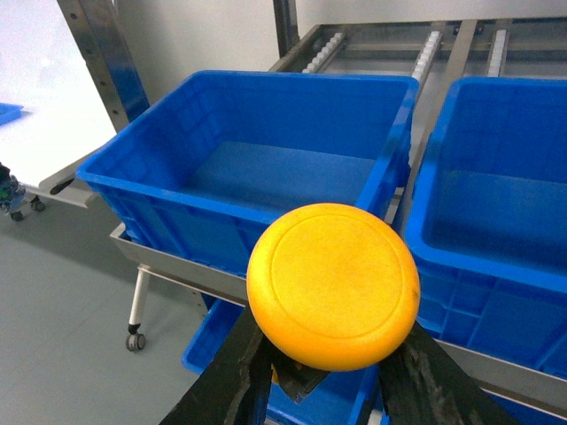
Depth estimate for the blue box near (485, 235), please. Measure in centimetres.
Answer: It's 50.2 centimetres away.
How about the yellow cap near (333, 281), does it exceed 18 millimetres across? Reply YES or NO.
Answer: YES
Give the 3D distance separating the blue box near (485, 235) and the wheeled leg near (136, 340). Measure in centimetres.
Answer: Close to 120.3 centimetres.
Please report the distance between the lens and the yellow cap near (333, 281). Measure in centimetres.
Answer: That's 7.2 centimetres.
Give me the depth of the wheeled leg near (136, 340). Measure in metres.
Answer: Approximately 1.270 metres.
